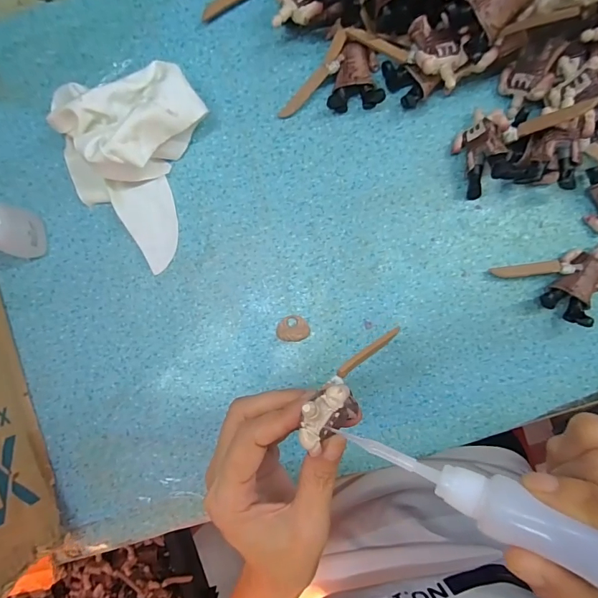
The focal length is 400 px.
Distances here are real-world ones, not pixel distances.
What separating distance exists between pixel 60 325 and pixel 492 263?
1.089 ft

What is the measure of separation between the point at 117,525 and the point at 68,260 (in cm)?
21.0

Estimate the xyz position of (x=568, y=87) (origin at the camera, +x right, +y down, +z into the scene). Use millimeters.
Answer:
(181, -140, 283)

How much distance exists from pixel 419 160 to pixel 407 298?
0.339 ft

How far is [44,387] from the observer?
30.8 cm

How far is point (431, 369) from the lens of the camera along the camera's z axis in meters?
0.302

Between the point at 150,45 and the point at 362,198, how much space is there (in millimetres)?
198

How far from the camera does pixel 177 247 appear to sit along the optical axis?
311mm

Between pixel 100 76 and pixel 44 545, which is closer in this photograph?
pixel 44 545

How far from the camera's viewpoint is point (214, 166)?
1.024 feet

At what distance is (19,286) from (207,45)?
0.234 meters

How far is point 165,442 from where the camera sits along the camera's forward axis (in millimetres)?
299

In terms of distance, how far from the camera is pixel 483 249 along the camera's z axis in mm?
305

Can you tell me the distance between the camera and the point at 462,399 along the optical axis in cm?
30.0

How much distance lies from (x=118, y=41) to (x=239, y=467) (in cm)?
32.5

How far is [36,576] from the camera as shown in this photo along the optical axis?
28.0 cm

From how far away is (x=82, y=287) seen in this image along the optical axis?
310 mm

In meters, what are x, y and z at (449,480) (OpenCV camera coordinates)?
(0.058, 0.071, 0.152)

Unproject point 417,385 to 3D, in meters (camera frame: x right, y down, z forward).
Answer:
(0.090, 0.066, 0.301)
